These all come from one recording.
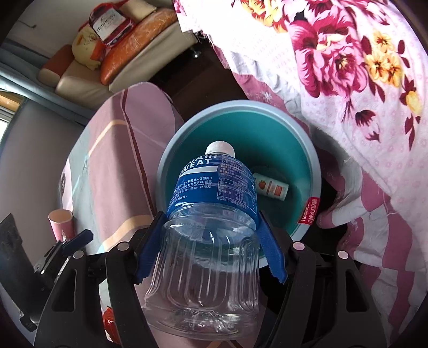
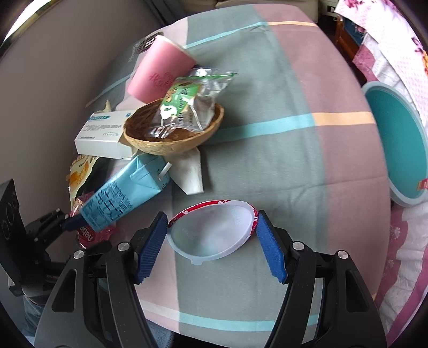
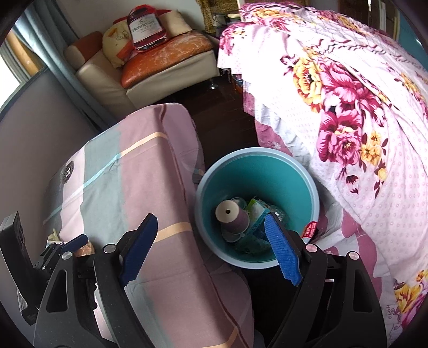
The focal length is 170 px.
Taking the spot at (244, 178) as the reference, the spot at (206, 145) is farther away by 56.8 cm.
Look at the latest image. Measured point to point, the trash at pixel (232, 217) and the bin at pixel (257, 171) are 12.1 cm apart.
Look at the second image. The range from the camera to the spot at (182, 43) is 24.1 cm.
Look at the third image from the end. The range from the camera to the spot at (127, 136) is 27.8 cm.
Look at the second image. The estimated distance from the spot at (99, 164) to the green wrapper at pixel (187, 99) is 20.9 cm.
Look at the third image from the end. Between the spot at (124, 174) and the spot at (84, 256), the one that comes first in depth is the spot at (84, 256).
